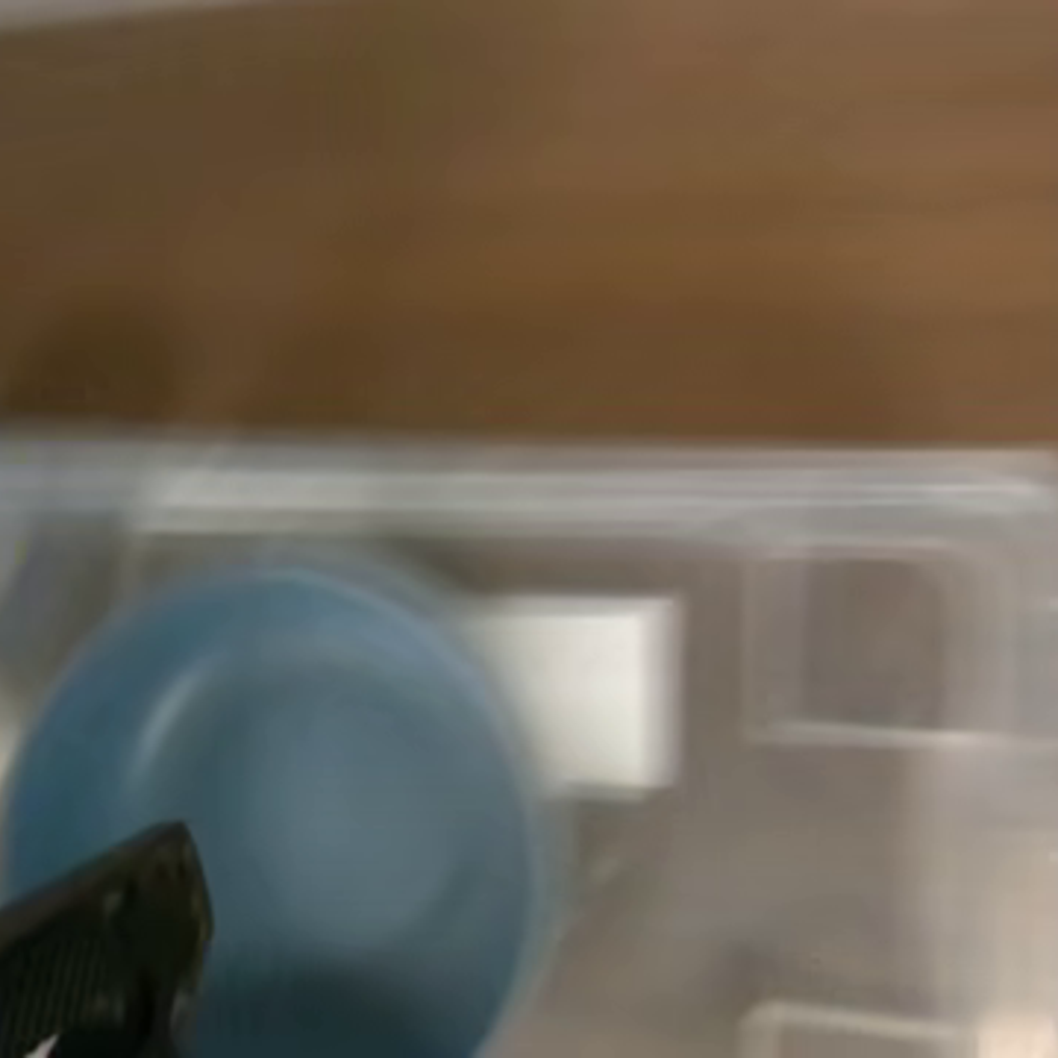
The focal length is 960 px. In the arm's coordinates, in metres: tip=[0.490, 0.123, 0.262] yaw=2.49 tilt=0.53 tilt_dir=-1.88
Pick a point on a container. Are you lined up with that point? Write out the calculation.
Container: at (827, 645)
Going straight down, the gripper lands at: (807, 664)
Gap right in the picture ≈ 0.008 m
Gap up in the picture ≈ 0.008 m
Picture right, in the arm's axes = (cos(yaw), sin(yaw)) = (cos(2.49), sin(2.49)) = (-0.795, 0.606)
Picture up, in the arm's axes = (-sin(yaw), cos(yaw)) = (-0.606, -0.795)
Move = gap right · picture right + gap up · picture up = 0.008 · (-0.795, 0.606) + 0.008 · (-0.606, -0.795) = (-0.011, -0.002) m
New position = tip + move = (0.490, 0.123) + (-0.011, -0.002) = (0.479, 0.121) m
Distance to move = √((-0.011)² + (-0.002)²) = 0.011 m
Lined up (within 0.02 m)? 0.011 < 0.02, so yes
